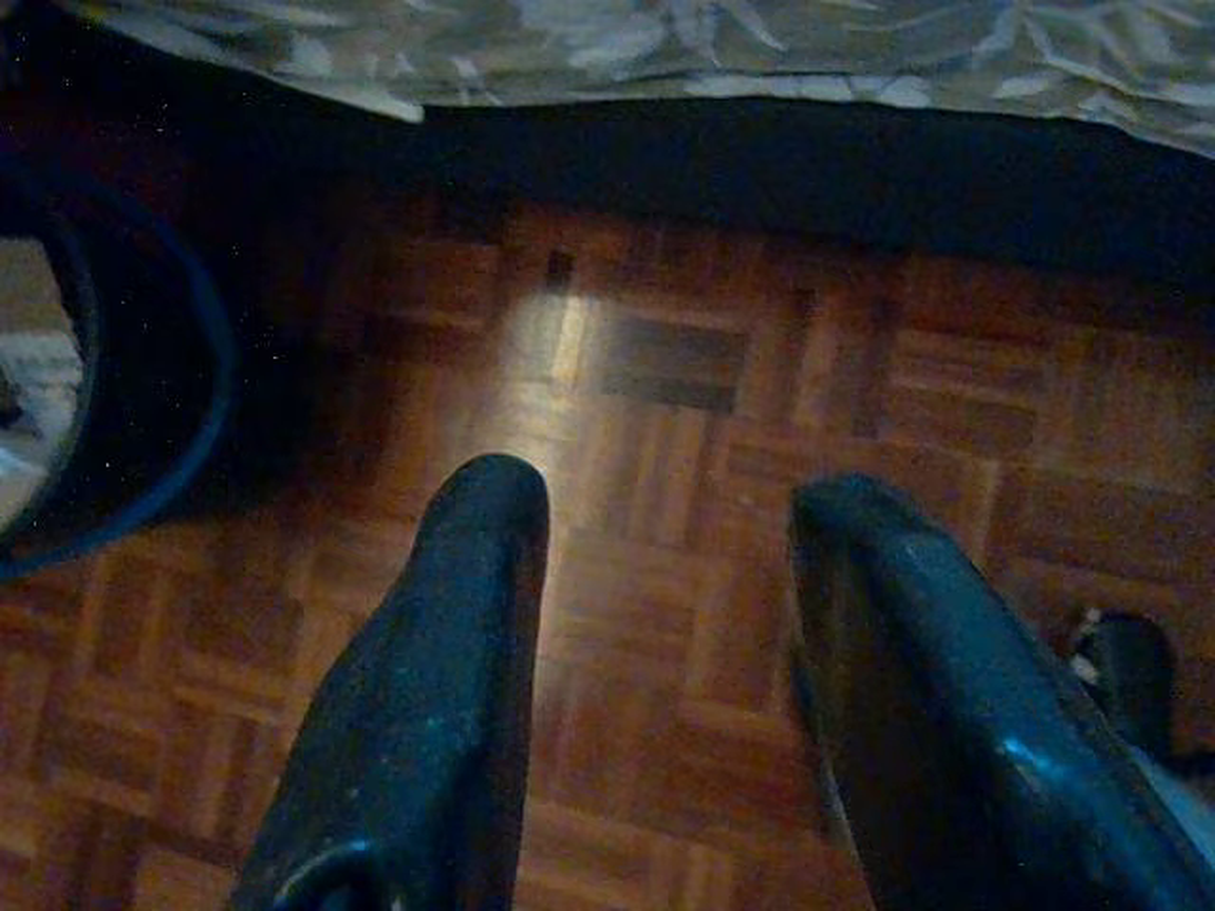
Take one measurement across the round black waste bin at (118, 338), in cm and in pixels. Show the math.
Actual span ≈ 24.3 cm
Edge pixels: (118, 196), (118, 536)
Span in the image = 536 - 196 = 340 px
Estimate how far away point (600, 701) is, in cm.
68.5
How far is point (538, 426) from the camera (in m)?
0.71
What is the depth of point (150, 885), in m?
0.74
